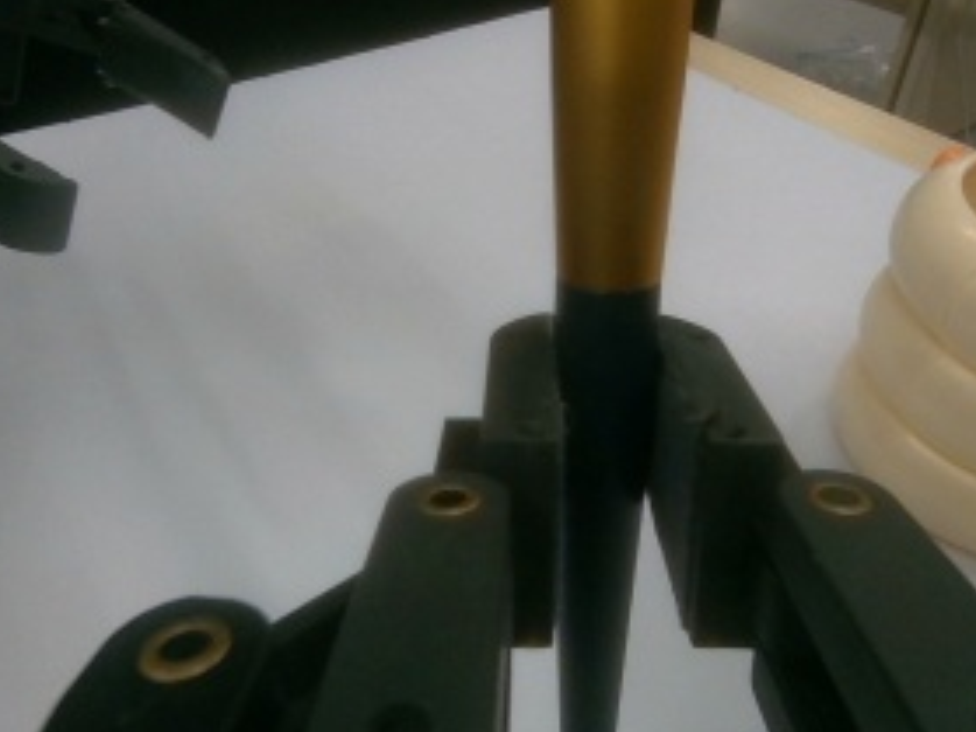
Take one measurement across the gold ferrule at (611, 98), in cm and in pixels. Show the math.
Actual size ~ 1.2 cm
Edges: (554, 98), (680, 98)
Size in the image = 680 - 554 = 126 px
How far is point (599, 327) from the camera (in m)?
0.083
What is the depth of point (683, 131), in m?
0.450
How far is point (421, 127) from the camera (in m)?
0.450
